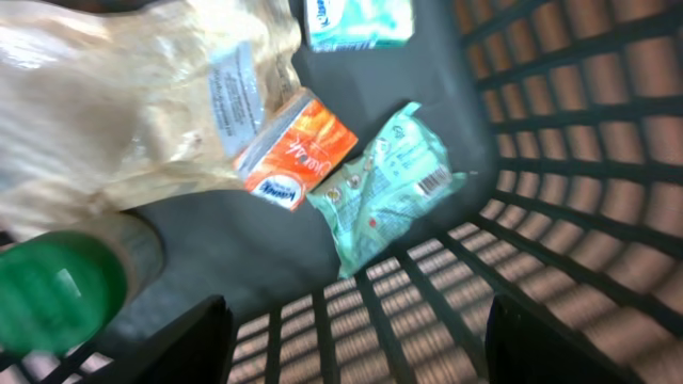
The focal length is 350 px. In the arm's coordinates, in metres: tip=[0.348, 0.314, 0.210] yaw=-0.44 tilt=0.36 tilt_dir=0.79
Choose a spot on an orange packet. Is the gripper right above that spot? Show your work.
Orange packet: pixel (299, 149)
Going straight down, the gripper lands at: (312, 207)
Offset right in the image ~ -0.011 m
Offset up in the image ~ 0.046 m
Image right, in the arm's axes = (cos(yaw), sin(yaw)) = (cos(-0.44), sin(-0.44)) = (0.905, -0.426)
Image up, in the arm's axes = (-sin(yaw), cos(yaw)) = (0.426, 0.905)
Move = offset right * image right + offset up * image up = -0.011 * (0.905, -0.426) + 0.046 * (0.426, 0.905) = (0.010, 0.046) m
Goal = tip + move = (0.348, 0.314) + (0.010, 0.046) = (0.358, 0.360) m
Length of the move = sqrt(0.010**2 + 0.046**2) = 0.047 m
Lined up (within 0.02 m)? 0.047 >= 0.02, so no
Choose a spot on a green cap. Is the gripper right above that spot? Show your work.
Green cap: pixel (59, 288)
Going straight down, the gripper lands at: (312, 207)
Offset right in the image ~ -0.143 m
Offset up in the image ~ -0.031 m
Image right, in the arm's axes = (cos(yaw), sin(yaw)) = (cos(-0.44), sin(-0.44)) = (0.905, -0.426)
Image up, in the arm's axes = (-sin(yaw), cos(yaw)) = (0.426, 0.905)
Move = offset right * image right + offset up * image up = -0.143 * (0.905, -0.426) + (-0.031) * (0.426, 0.905) = (-0.143, 0.033) m
Goal = tip + move = (0.348, 0.314) + (-0.143, 0.033) = (0.205, 0.347) m
Length of the move = sqrt((-0.143)**2 + 0.033**2) = 0.147 m
Lined up (within 0.02 m)? 0.147 >= 0.02, so no
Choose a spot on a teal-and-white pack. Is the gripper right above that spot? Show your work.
Teal-and-white pack: pixel (358, 21)
Going straight down, the gripper lands at: (312, 207)
Offset right in the image ~ 0.031 m
Offset up in the image ~ 0.136 m
Image right, in the arm's axes = (cos(yaw), sin(yaw)) = (cos(-0.44), sin(-0.44)) = (0.905, -0.426)
Image up, in the arm's axes = (-sin(yaw), cos(yaw)) = (0.426, 0.905)
Move = offset right * image right + offset up * image up = 0.031 * (0.905, -0.426) + 0.136 * (0.426, 0.905) = (0.086, 0.110) m
Goal = tip + move = (0.348, 0.314) + (0.086, 0.110) = (0.434, 0.424) m
Length of the move = sqrt(0.086**2 + 0.110**2) = 0.140 m
Lined up (within 0.02 m)? 0.140 >= 0.02, so no
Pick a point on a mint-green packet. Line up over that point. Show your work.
Mint-green packet: pixel (390, 182)
Going straight down, the gripper lands at: (312, 207)
Offset right in the image ~ 0.057 m
Offset up in the image ~ 0.022 m
Image right, in the arm's axes = (cos(yaw), sin(yaw)) = (cos(-0.44), sin(-0.44)) = (0.905, -0.426)
Image up, in the arm's axes = (-sin(yaw), cos(yaw)) = (0.426, 0.905)
Move = offset right * image right + offset up * image up = 0.057 * (0.905, -0.426) + 0.022 * (0.426, 0.905) = (0.061, -0.004) m
Goal = tip + move = (0.348, 0.314) + (0.061, -0.004) = (0.409, 0.310) m
Length of the move = sqrt(0.061**2 + (-0.004)**2) = 0.061 m
Lined up to begin with (within 0.02 m)? 0.061 >= 0.02, so no
